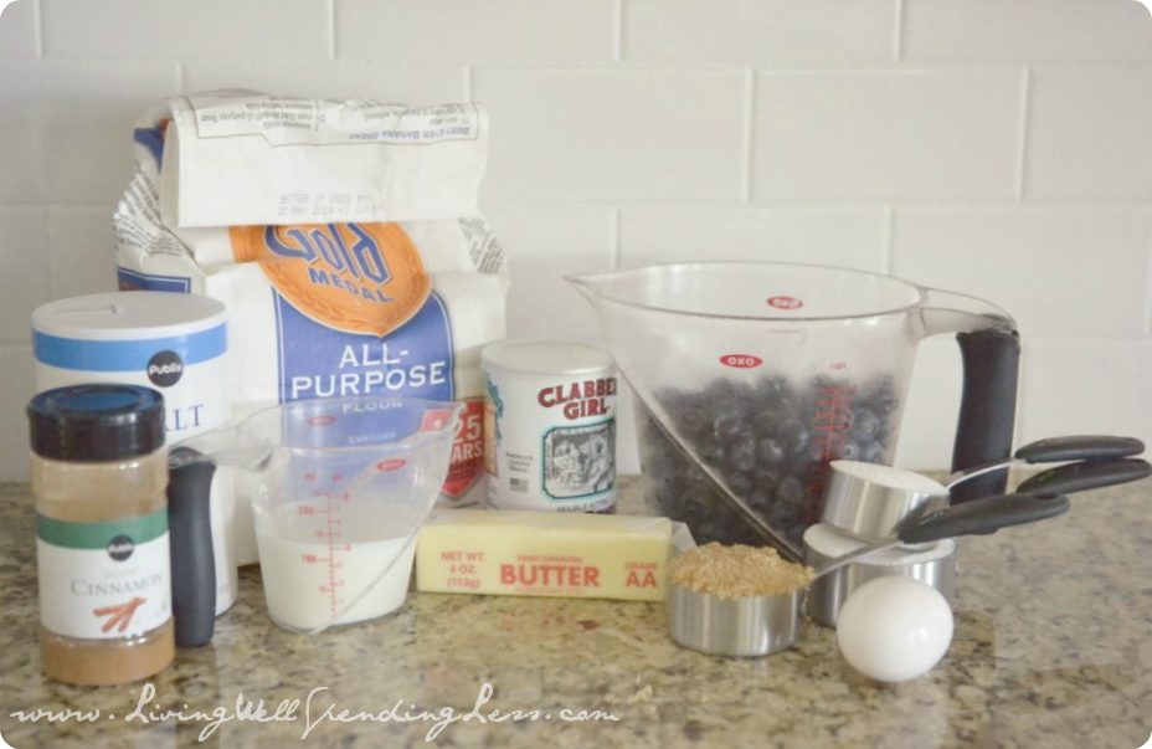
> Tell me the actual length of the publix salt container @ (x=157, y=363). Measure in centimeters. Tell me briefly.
Around 13.8 cm, longest side.
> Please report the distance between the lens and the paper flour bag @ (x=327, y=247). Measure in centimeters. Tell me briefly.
I'd say 100.5 cm.
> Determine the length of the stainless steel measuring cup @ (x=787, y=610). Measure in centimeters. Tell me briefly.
That's around 17.5 cm.
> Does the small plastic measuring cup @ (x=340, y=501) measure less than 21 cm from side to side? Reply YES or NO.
YES
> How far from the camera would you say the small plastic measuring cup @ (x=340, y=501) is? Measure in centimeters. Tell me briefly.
95.0 cm or so.
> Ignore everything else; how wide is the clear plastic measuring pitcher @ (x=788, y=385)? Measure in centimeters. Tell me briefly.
It's about 17.6 cm across.
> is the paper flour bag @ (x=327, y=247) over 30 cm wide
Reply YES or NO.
NO
